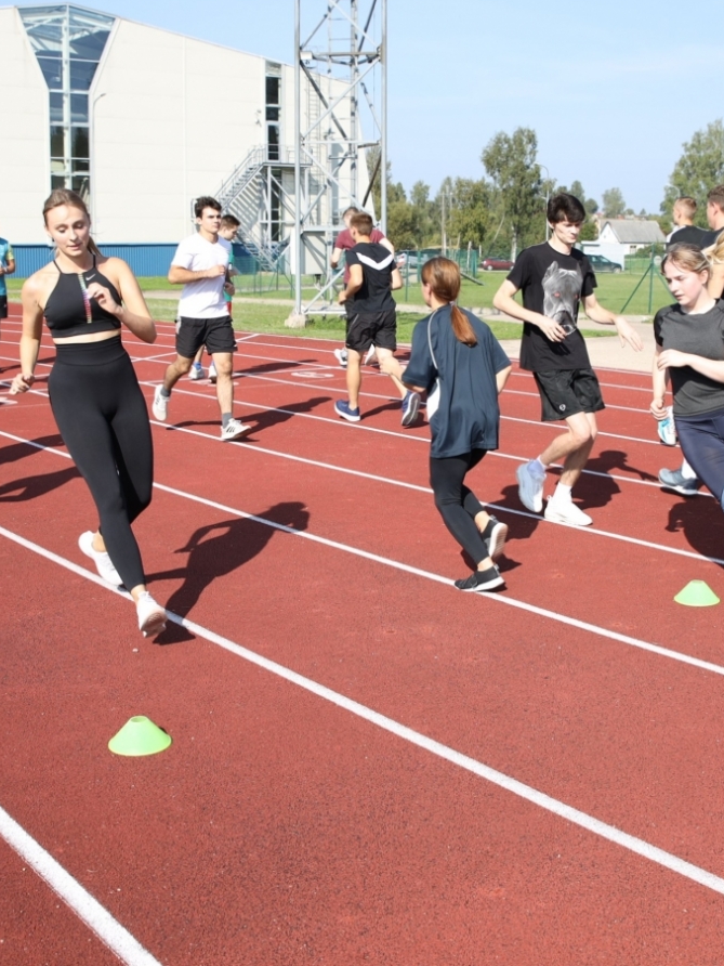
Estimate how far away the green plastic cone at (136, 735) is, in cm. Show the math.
Edge pixels: (108, 741), (171, 741)
Real size ≈ 23.8 cm
Size in the image = 171 − 108 = 63 px
Focal length ≈ 1140 px
Depth = focal length × real size ÷ size in the image = 1140 × 23.8 ÷ 63 = 430.7 cm
